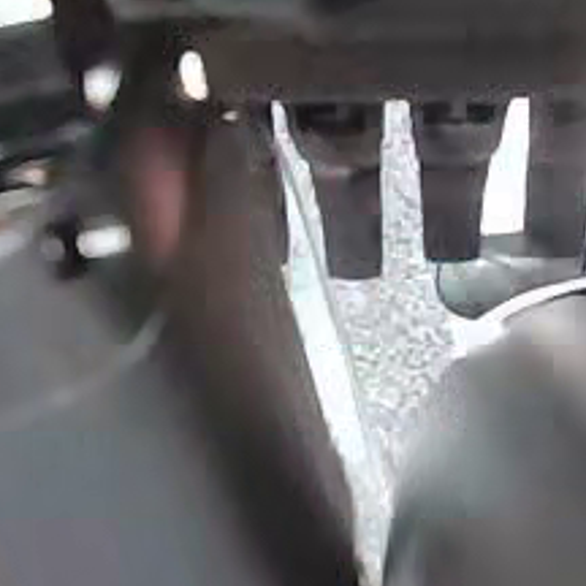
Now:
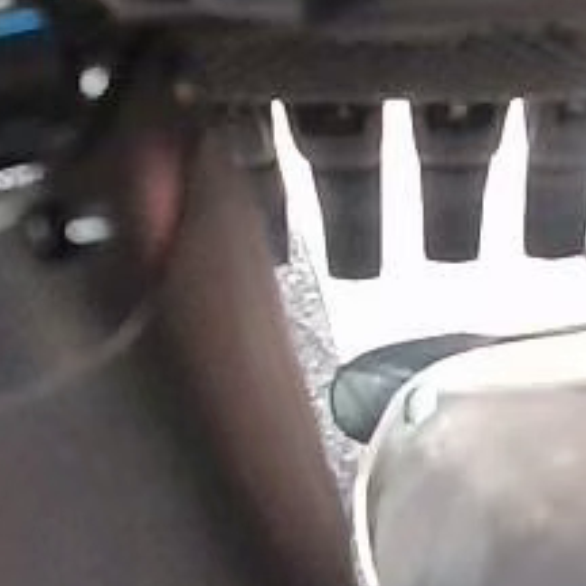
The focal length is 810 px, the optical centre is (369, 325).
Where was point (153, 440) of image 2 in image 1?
on the gripper
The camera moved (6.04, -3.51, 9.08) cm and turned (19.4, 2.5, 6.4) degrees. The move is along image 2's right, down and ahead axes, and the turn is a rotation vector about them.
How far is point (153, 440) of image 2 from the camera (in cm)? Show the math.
In image 1: it moves with the camera, so can't triangulate
Estimated depth ≈ 6.4 cm
